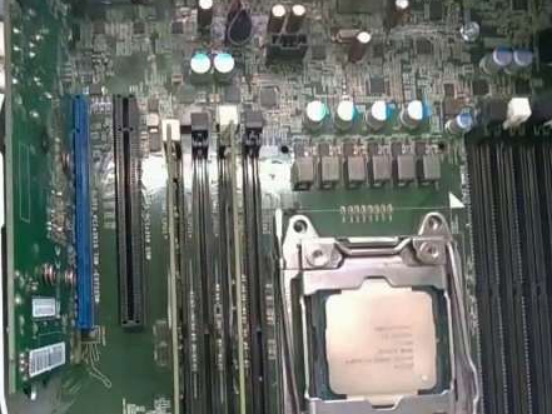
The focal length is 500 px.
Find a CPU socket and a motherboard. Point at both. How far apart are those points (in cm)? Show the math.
CPU socket: at (374, 355), depth ~ 19.1 cm
Motherboard: at (190, 229), depth ~ 19.6 cm
Gap across the image ~ 8.7 cm
Depth gap = 19.6 - 19.1 = 0.5 cm
Total distance = sqrt(gap across the image**2 + depth gap**2) = sqrt(8.7**2 + 0.5**2) = 8.7 cm
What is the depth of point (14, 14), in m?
0.130
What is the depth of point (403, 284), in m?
0.194
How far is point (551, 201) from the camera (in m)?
0.203
